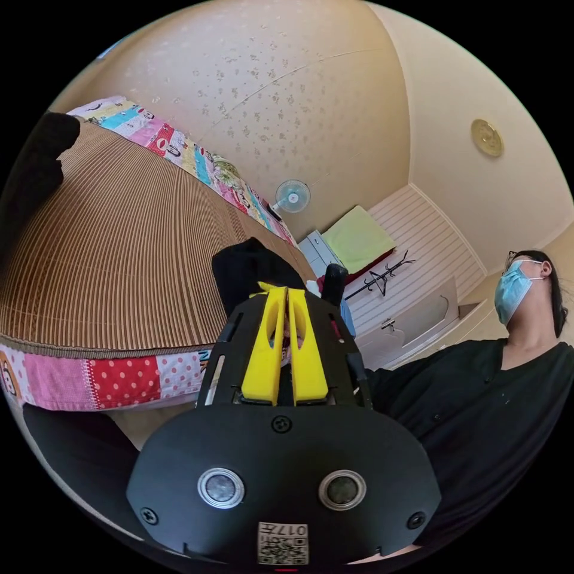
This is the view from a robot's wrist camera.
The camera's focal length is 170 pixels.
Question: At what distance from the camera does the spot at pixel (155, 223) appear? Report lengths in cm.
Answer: The camera is 41.6 cm from the spot at pixel (155, 223).

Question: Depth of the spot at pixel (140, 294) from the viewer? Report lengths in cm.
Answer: Estimated at 29.5 cm.

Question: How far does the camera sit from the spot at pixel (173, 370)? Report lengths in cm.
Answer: That's 28.4 cm.

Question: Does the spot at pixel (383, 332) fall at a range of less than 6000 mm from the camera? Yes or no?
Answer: yes

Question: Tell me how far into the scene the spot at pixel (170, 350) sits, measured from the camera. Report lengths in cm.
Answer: I'd say 29.5 cm.

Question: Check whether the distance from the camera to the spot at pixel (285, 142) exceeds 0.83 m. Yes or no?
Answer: yes

